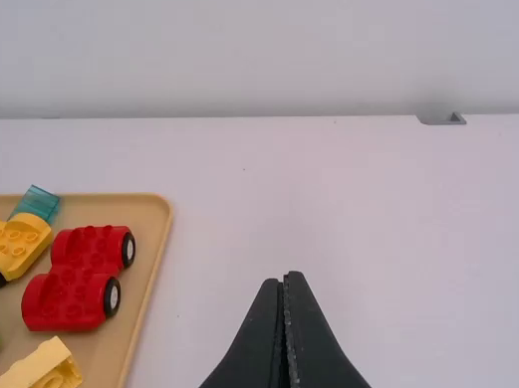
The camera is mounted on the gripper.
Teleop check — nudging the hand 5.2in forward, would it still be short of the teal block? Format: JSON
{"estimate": true}
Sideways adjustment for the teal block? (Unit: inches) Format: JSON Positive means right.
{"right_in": -9.2}
